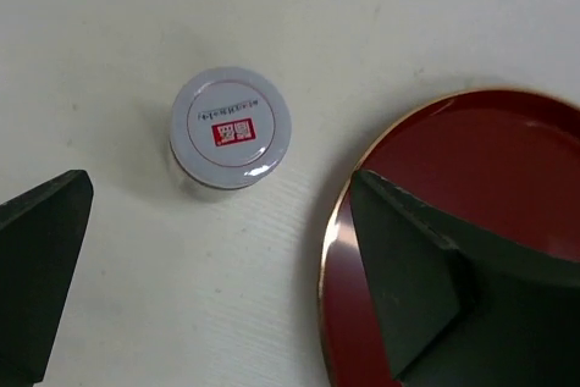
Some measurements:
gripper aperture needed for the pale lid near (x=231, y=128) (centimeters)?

That'd be about 6.1 cm.

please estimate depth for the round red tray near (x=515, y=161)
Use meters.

0.361 m, roughly.

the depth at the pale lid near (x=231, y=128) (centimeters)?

Approximately 23.8 cm.

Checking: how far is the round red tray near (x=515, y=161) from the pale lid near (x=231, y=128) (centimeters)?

It's about 25.0 cm.

